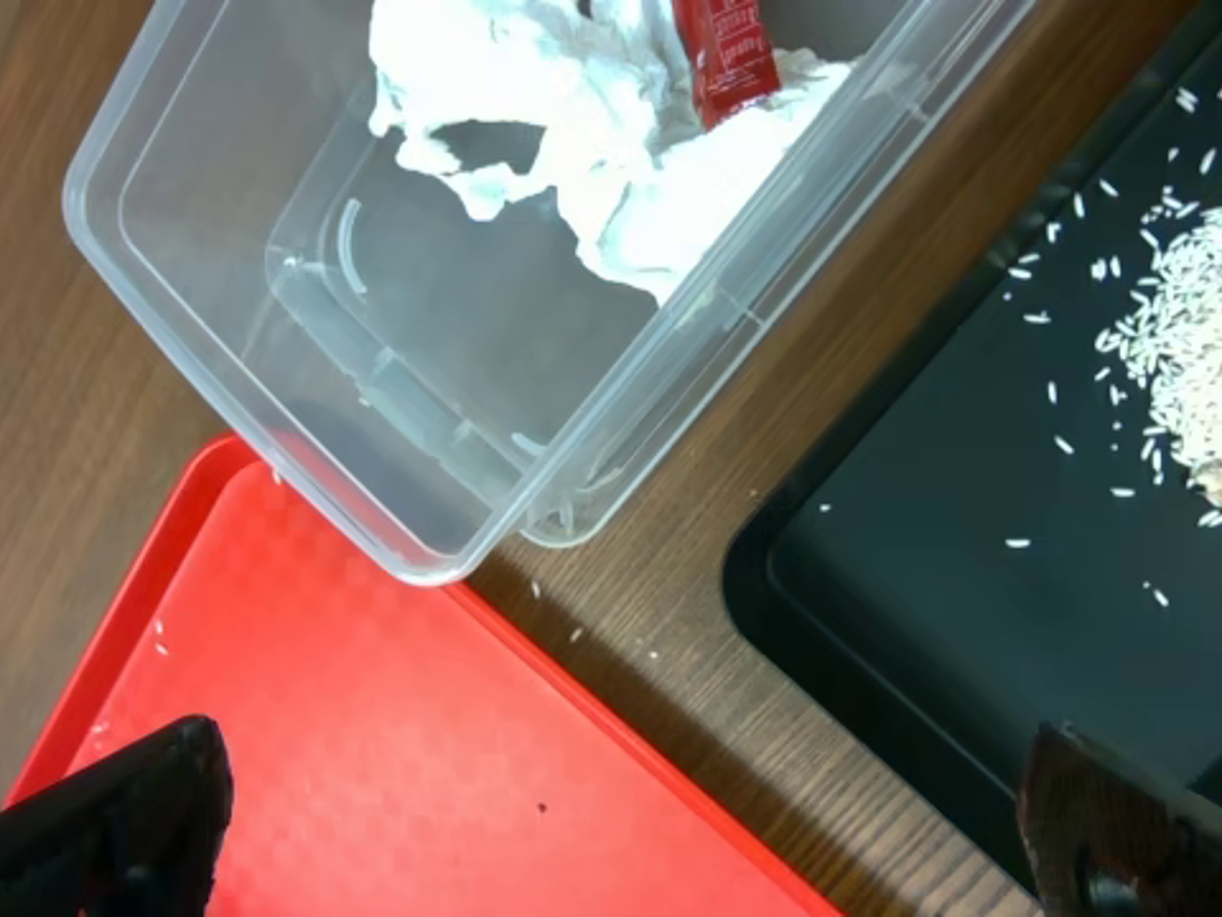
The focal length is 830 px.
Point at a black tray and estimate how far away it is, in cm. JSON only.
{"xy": [955, 638], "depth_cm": 27.9}
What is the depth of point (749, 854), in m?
0.30
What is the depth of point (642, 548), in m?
0.31
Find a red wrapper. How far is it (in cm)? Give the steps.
Pixel: (752, 85)
Opposite edges: (694, 64), (770, 45)
Size in pixels = sqrt((770 - 694)^2 + (64 - 45)^2) = 78 px
Physical size: about 2.5 cm
Depth = focal length * physical size / size in pixels = 830 * 2.5 / 78 = 26.6 cm
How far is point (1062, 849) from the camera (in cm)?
8.7
